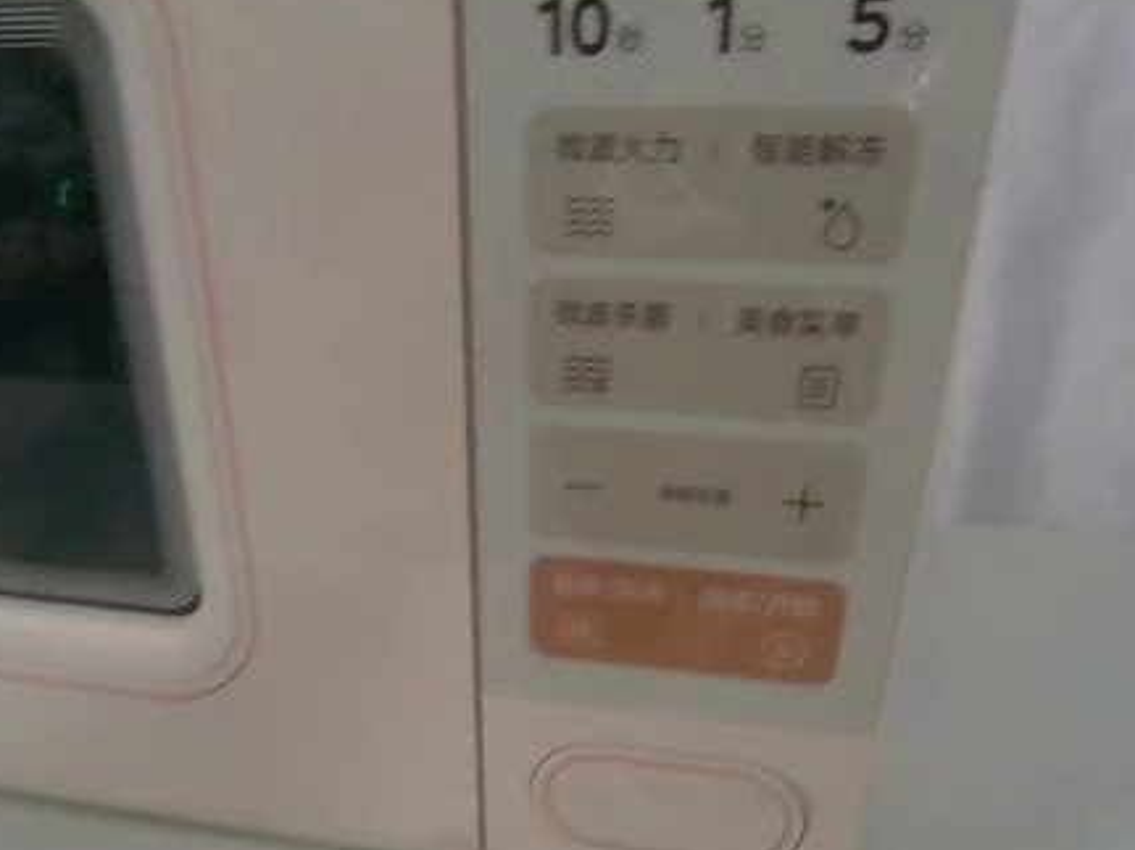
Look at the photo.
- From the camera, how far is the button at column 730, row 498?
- 18.4 centimetres.
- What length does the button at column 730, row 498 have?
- 5.7 centimetres.
